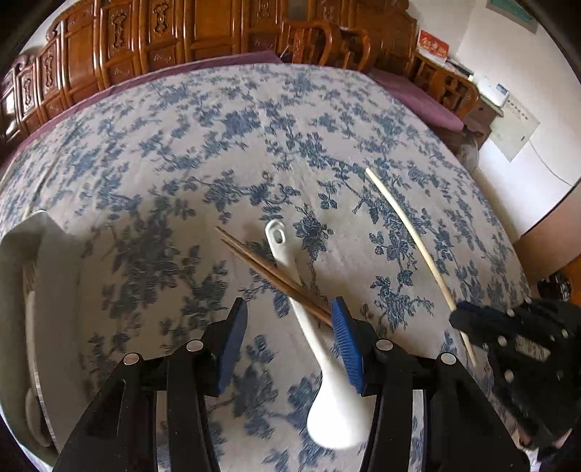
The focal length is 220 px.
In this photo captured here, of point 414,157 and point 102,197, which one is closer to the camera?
point 102,197

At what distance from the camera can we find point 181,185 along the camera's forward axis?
0.611 feet

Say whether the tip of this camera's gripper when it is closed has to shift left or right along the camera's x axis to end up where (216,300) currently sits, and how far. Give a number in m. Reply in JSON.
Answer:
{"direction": "left", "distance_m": 0.050}

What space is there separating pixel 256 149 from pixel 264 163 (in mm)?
25

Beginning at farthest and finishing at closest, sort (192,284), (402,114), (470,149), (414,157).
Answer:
(470,149) > (402,114) > (414,157) > (192,284)

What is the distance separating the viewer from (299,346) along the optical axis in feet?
0.449

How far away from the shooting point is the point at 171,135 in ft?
0.731

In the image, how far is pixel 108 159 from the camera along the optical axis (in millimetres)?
197

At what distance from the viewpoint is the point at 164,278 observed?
0.477ft

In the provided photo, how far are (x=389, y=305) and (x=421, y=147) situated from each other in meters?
0.272

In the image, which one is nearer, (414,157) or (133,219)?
(133,219)

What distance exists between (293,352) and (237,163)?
0.176 meters

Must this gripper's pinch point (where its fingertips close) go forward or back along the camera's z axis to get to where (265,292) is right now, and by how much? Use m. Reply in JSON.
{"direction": "forward", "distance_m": 0.021}

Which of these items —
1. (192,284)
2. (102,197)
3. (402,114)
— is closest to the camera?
(192,284)

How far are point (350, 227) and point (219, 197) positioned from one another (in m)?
0.117

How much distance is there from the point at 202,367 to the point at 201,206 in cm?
14.1

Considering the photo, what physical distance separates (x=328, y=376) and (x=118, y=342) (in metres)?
0.149

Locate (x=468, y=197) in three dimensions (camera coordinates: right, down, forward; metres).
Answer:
(0.264, -0.073, 0.247)

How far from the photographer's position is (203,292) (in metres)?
0.145

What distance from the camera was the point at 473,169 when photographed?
114.6 centimetres

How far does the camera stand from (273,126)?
247 mm

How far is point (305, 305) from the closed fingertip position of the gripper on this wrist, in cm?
1.8

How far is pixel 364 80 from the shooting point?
1.359 ft

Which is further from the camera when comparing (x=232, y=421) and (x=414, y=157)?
(x=414, y=157)

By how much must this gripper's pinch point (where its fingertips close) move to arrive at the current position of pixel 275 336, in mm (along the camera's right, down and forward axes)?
(-9, 24, 8)

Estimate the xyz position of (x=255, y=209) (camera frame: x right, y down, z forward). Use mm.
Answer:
(-29, -32, 183)

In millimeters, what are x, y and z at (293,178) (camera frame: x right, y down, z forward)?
(3, -65, 206)
